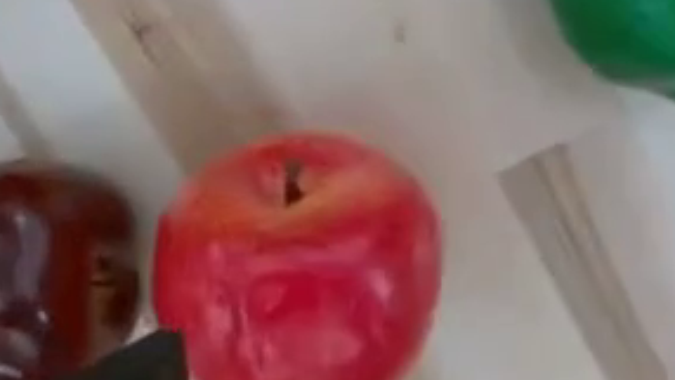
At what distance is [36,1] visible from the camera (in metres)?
0.25

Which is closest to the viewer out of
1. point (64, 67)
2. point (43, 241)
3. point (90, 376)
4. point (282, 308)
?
point (90, 376)

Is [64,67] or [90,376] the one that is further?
[64,67]

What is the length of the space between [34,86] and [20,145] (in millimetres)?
22

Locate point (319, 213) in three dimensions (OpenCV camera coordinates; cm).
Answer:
(-0.4, 0.6, 18.9)

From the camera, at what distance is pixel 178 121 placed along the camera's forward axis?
0.26 meters

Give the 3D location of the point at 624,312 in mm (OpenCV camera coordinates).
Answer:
(100, 43, 261)

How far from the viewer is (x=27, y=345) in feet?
0.70

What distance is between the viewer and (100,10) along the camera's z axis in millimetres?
250

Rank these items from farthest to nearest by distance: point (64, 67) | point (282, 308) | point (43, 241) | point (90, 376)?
point (64, 67), point (43, 241), point (282, 308), point (90, 376)

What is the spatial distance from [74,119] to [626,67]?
0.583ft

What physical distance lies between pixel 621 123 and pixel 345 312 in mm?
115

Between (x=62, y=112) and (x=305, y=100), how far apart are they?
0.274 feet

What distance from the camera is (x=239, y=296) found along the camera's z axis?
7.35 inches

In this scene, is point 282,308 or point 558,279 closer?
point 282,308

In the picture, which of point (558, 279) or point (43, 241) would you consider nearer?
point (43, 241)

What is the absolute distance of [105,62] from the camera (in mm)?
255

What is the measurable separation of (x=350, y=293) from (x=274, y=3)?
0.10 meters

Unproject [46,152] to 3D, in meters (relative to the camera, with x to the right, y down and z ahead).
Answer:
(-0.101, -0.013, 0.268)

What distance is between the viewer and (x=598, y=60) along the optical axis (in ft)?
0.64

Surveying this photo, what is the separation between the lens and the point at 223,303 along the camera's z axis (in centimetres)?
18.8

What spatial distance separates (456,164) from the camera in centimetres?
25.1

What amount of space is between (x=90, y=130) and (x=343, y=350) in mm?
128
